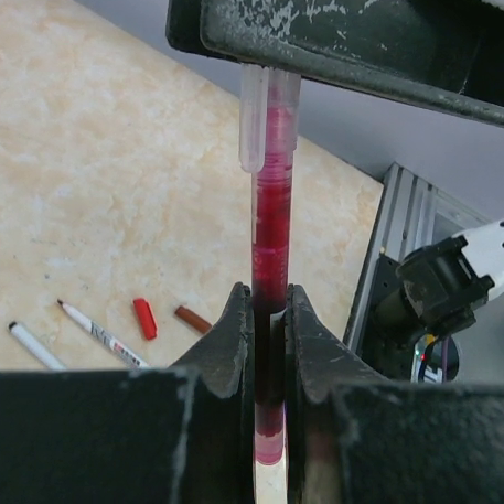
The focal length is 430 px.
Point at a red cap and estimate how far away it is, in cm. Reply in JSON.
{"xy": [141, 308], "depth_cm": 41.8}
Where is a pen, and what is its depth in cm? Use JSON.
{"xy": [100, 333], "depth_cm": 39.1}
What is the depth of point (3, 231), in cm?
41.5
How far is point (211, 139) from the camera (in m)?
0.598
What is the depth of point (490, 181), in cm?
70.2
